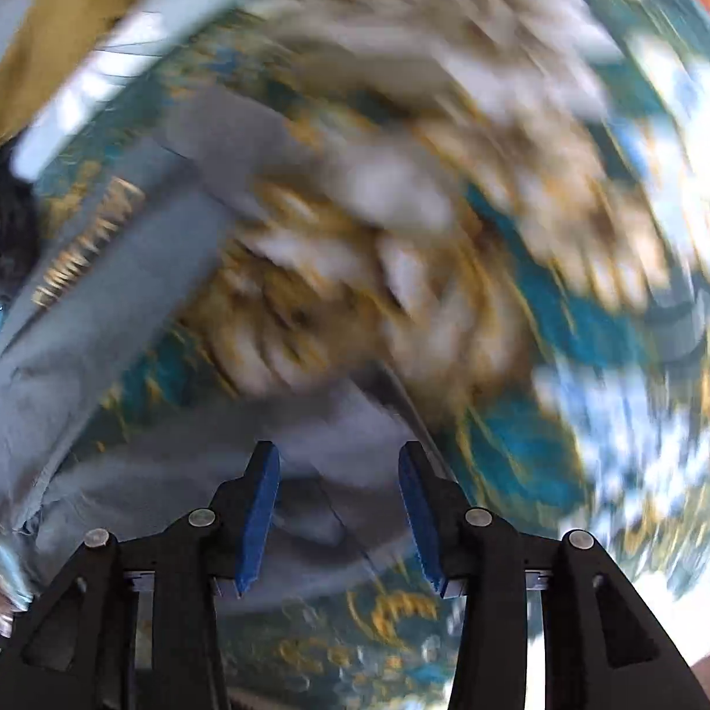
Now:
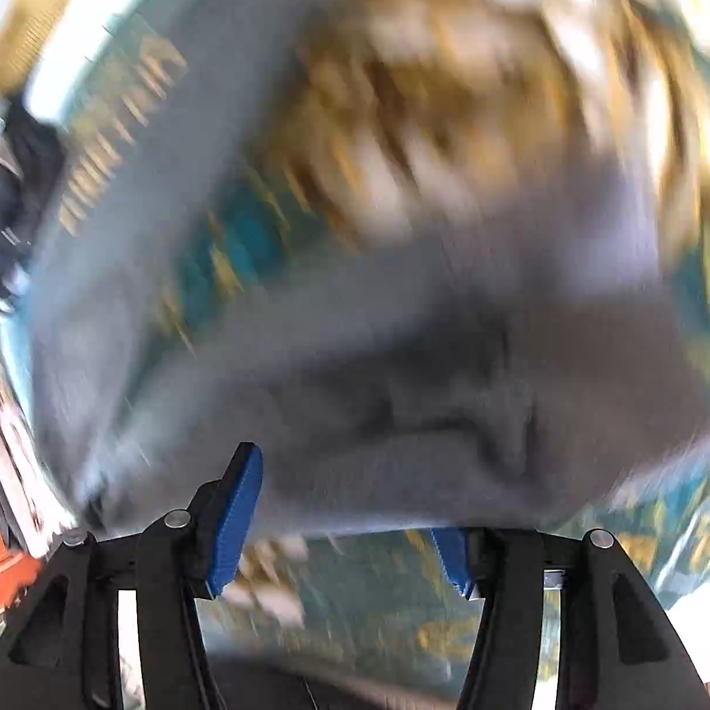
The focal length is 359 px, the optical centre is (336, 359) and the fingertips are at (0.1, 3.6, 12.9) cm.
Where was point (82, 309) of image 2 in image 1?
[41, 373]
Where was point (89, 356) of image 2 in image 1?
[42, 411]
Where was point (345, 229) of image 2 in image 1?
[228, 382]
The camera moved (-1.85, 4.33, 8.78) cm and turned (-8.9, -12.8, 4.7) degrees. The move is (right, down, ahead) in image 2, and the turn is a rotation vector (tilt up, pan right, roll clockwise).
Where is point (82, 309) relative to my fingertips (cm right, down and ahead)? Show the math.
Match in image 1: (41, 373)
Lens distortion: too large to triangulate
Depth ≈ 23.3 cm
Right of the camera ≈ -20.4 cm
Down from the camera ≈ -4.0 cm
From the fingertips = (right, down, depth) − fingertips = (-20.4, -4.0, 23.3) − (0.1, 3.6, 12.9) = (-20.5, -7.6, 10.4) cm
Between the fingers? no
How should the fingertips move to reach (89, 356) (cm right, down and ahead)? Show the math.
Match in image 1: (42, 411)
Lens distortion: too large to triangulate
Depth ≈ 23.4 cm
Right of the camera ≈ -19.6 cm
Down from the camera ≈ -0.2 cm
From the fingertips = (right, down, depth) − fingertips = (-19.6, -0.2, 23.4) − (0.1, 3.6, 12.9) = (-19.7, -3.8, 10.5) cm
Between the fingers? no
